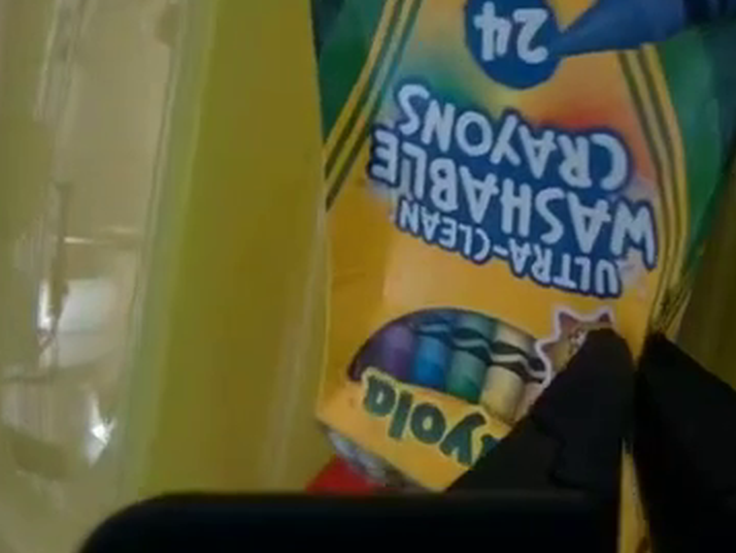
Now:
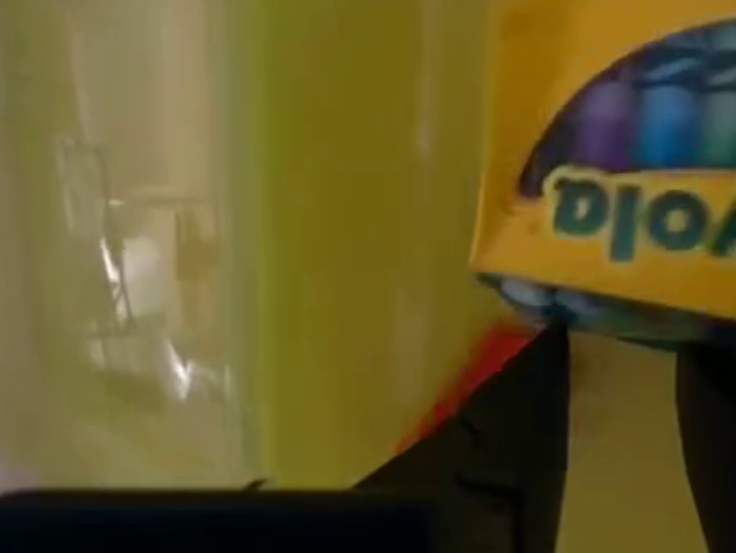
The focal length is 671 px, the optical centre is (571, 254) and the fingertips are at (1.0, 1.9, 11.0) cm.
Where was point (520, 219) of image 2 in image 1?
[346, 393]
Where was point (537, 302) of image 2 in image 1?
[346, 452]
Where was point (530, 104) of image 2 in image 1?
[357, 323]
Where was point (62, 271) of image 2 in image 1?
[2, 309]
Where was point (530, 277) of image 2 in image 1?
[344, 433]
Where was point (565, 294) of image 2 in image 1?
[361, 451]
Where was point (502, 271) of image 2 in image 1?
[330, 424]
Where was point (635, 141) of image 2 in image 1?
[413, 366]
